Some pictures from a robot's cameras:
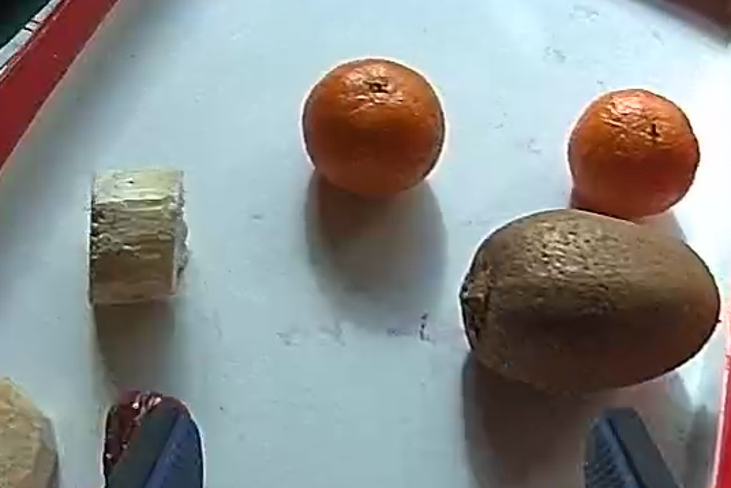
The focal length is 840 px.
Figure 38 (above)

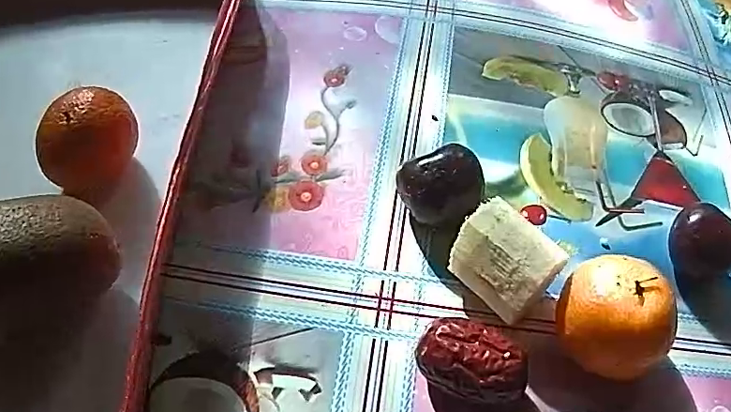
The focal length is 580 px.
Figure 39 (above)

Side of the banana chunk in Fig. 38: left.
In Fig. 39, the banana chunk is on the right.
